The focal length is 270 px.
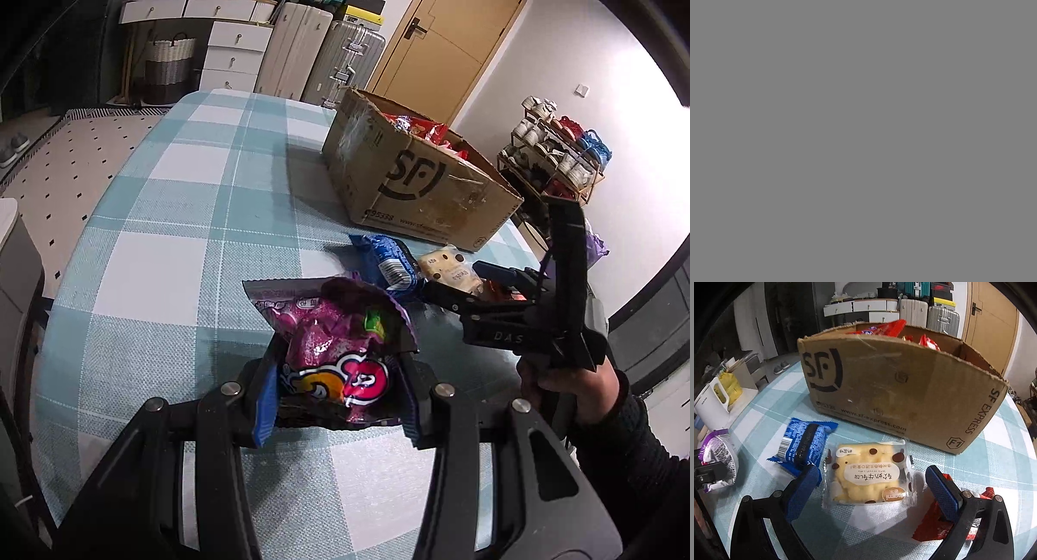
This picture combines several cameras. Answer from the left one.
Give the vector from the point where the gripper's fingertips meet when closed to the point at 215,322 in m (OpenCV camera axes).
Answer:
(-0.076, -0.003, 0.021)

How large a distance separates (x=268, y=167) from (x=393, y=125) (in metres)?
0.149

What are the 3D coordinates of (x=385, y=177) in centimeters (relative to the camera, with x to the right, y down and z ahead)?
(4.0, -7.9, 21.5)

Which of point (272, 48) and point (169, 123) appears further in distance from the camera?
point (272, 48)

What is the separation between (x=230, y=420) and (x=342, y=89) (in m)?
1.728

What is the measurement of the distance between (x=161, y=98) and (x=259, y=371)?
5.957 ft

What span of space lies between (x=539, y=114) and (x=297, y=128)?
1.740 metres

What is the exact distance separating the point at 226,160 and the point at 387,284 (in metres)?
0.214

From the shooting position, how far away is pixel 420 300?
21.7cm

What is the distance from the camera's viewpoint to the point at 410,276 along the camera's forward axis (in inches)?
7.82

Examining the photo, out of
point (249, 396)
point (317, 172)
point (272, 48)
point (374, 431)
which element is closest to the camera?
point (249, 396)

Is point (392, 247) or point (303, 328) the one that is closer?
point (303, 328)

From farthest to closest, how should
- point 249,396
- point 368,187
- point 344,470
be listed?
1. point 368,187
2. point 344,470
3. point 249,396

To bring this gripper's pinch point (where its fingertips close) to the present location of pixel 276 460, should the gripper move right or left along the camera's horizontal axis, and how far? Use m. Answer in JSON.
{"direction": "left", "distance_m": 0.033}

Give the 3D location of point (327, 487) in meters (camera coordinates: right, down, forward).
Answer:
(-0.006, 0.121, 0.112)

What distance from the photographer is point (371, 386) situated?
88mm

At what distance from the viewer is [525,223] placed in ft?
3.994

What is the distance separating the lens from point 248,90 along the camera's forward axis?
4.127 feet

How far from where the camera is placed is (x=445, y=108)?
2.038m

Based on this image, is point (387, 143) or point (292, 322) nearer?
point (292, 322)

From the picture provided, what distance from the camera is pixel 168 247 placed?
6.60 inches

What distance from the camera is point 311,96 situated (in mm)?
1368

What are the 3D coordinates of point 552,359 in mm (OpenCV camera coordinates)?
(154, 63, 137)

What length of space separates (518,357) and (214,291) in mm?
305

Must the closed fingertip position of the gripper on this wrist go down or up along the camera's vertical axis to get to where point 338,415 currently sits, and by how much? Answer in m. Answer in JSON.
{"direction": "down", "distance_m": 0.018}

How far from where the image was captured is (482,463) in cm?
14.6

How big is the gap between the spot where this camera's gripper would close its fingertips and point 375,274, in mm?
87
